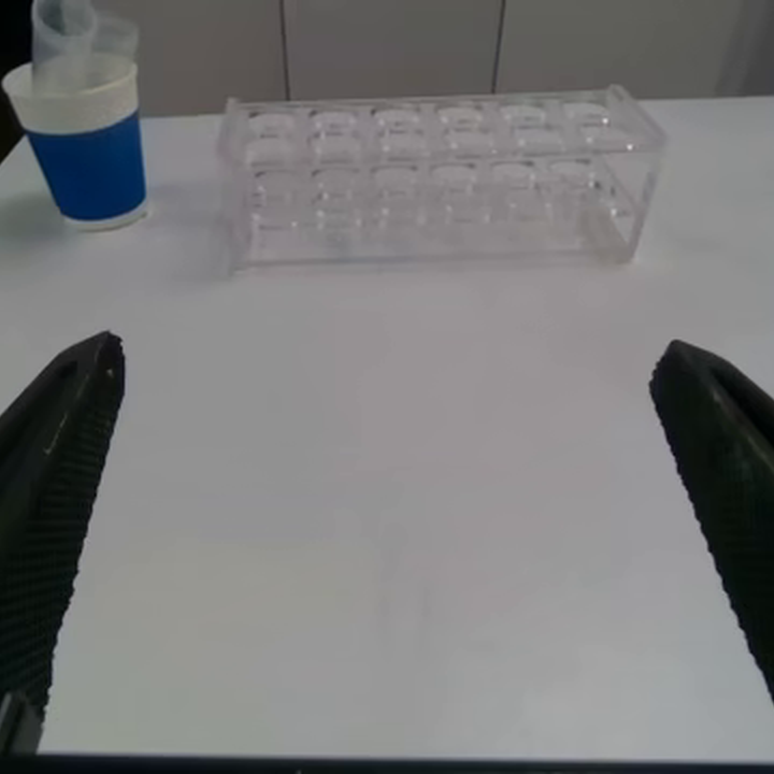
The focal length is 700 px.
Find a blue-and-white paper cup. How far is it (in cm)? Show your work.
Pixel: (80, 125)
Edges: (34, 149), (141, 141)
Size in pixels = sqrt((141 - 34)^2 + (149 - 141)^2) = 107 px
Actual size ≈ 6.4 cm
Depth = focal length * actual size / size in pixels = 700 * 6.4 / 107 = 41.9 cm
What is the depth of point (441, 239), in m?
0.409
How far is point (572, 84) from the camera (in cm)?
122.4
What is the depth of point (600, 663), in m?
0.231
